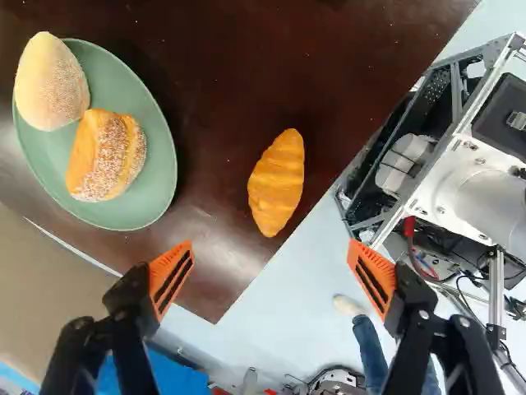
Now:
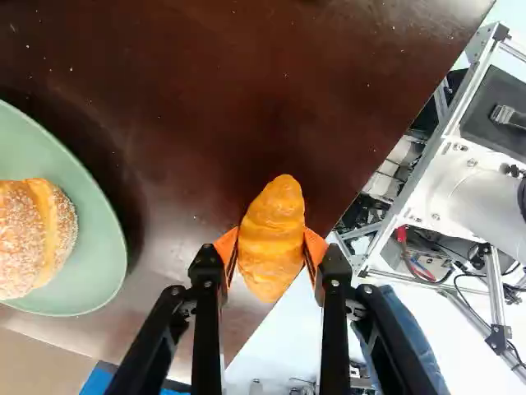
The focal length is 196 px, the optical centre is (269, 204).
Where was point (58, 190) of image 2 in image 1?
[140, 126]
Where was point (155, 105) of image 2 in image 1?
[215, 71]
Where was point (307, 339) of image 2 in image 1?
[307, 337]
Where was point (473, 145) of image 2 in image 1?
[484, 145]
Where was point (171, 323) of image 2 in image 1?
on the gripper
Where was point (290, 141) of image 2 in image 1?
[306, 106]
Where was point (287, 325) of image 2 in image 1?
[289, 318]
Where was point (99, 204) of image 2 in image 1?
[164, 141]
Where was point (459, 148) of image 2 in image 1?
[469, 146]
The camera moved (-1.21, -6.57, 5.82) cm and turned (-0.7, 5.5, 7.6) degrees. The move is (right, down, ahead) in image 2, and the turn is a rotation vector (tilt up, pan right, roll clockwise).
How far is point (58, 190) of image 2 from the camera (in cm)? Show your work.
Match in image 1: (140, 126)
Lens distortion: small
Corrected for the turn = (140, 126) rotated by (0.7, -5.5, -7.6) degrees = (100, 138)
Shift in y = 138 - 190 = -52 px
Pixels from centre = 138 - 204 = -66 px
Depth = (focal length * move down - pixels from centre * move ahead) / shift = (196 * (-6.57) - (-66) * 5.82) / (-52) = (-1287.72 - (-384.12)) / (-52) = -903.6 / (-52) = 17.4 cm
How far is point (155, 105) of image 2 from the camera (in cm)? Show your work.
Match in image 1: (215, 71)
Lens distortion: small
Corrected for the turn = (215, 71) rotated by (0.7, -5.5, -7.6) degrees = (175, 73)
Shift in y = 73 - 105 = -32 px
Pixels from centre = 73 - 204 = -131 px
Depth = (focal length * move down - pixels from centre * move ahead) / shift = (196 * (-6.57) - (-131) * 5.82) / (-32) = (-1287.72 - (-762.42)) / (-32) = -525.3 / (-32) = 16.4 cm
